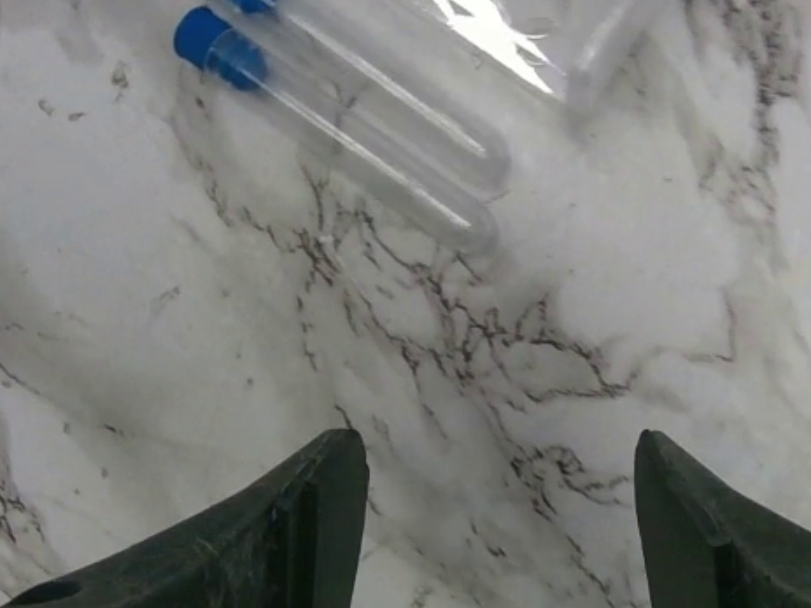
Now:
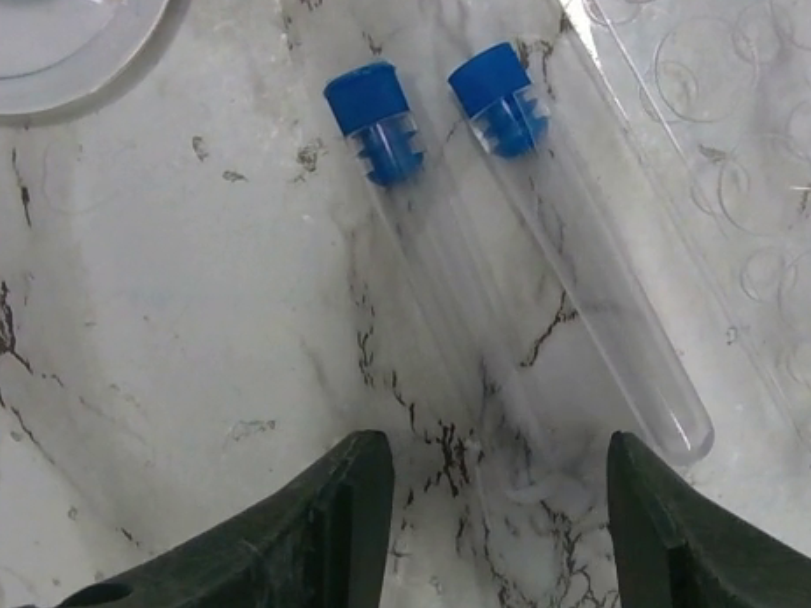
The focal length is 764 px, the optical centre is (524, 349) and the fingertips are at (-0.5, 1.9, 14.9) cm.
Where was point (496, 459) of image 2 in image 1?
[348, 242]
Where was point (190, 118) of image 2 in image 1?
[30, 88]
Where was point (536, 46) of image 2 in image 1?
out of view
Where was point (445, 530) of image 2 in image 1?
[337, 317]
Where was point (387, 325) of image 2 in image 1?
[225, 174]
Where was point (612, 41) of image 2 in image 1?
out of view
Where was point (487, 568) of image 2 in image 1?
[383, 335]
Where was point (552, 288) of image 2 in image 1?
[326, 85]
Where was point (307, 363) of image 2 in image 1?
[182, 231]
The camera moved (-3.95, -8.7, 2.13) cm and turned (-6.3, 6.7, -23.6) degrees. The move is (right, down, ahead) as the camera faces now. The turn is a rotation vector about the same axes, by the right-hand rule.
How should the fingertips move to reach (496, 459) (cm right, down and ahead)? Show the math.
Same point in image 1: (348, 242)
Lens distortion: small
Corrected for the turn = (348, 242) rotated by (6.3, -6.7, 23.6) degrees = (327, 68)
Shift in y = 68 - 459 = -391 px
Pixels from centre = 68 - 349 = -281 px
Depth = (focal length * move down - pixels from centre * move ahead) / shift = (764 * (-8.7) - (-281) * 2.13) / (-391) = (-6646.8 - (-598.53)) / (-391) = -6048.27 / (-391) = 15.5 cm
Right of the camera = (x - centre x) * depth / focal length = (496 - 524) * 15.5 / 764 = -0.6 cm
Down from the camera = (y - centre y) * depth / focal length = (459 - 349) * 15.5 / 764 = 2.2 cm
Offset = (right, down, depth) - fingertips = (-0.6, 2.2, 15.5) - (-0.5, 1.9, 14.9) = (-0.1, 0.3, 0.6) cm
Between the fingers? yes
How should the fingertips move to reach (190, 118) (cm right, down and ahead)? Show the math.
Same point in image 1: (30, 88)
Lens distortion: small
Corrected for the turn = (30, 88) rotated by (6.3, -6.7, 23.6) degrees = (50, -260)
Shift in y = -260 - 118 = -378 px
Pixels from centre = -260 - 349 = -609 px
Depth = (focal length * move down - pixels from centre * move ahead) / shift = (764 * (-8.7) - (-609) * 2.13) / (-378) = (-6646.8 - (-1297.17)) / (-378) = -5349.63 / (-378) = 14.2 cm
Right of the camera = (x - centre x) * depth / focal length = (190 - 524) * 14.2 / 764 = -6.2 cm
Down from the camera = (y - centre y) * depth / focal length = (118 - 349) * 14.2 / 764 = -4.3 cm
Offset = (right, down, depth) - fingertips = (-6.2, -4.3, 14.2) - (-0.5, 1.9, 14.9) = (-5.7, -6.2, -0.7) cm
Between the fingers? no
